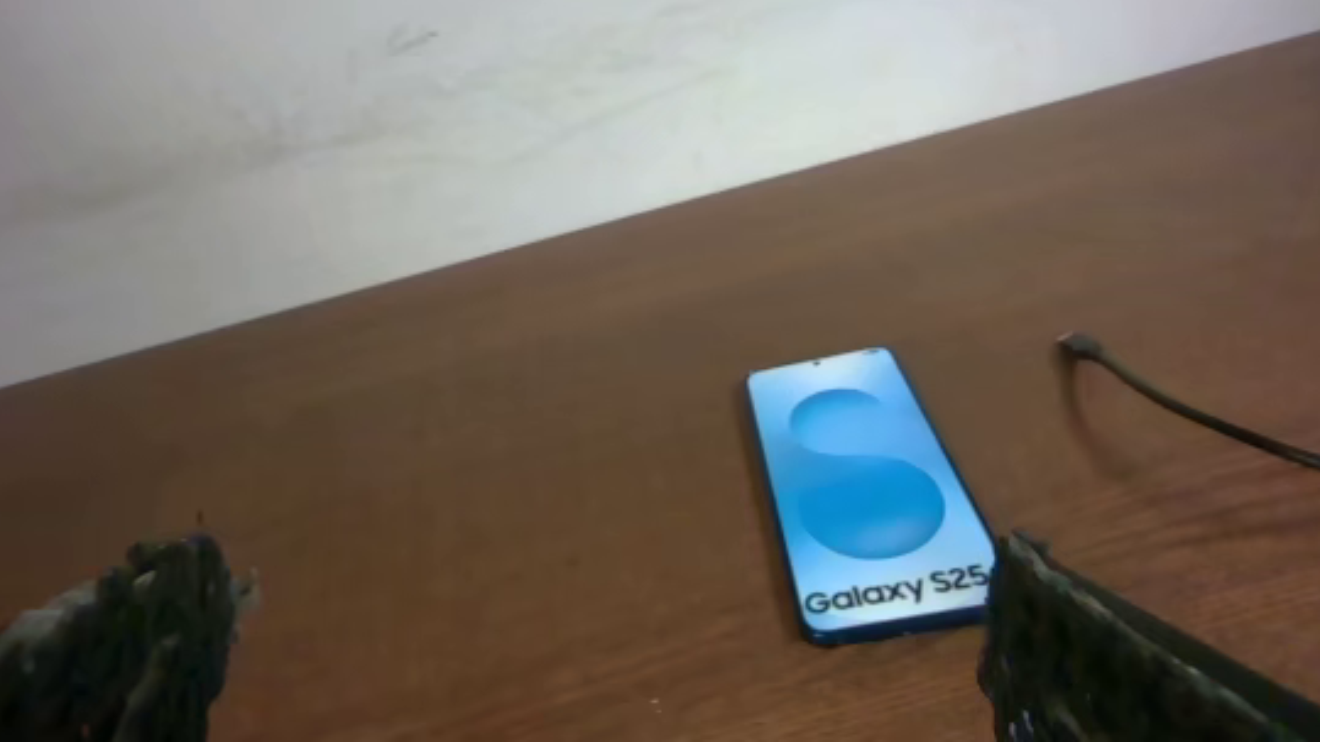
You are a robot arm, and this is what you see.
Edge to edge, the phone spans 73 mm.
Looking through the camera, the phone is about 301 mm away.
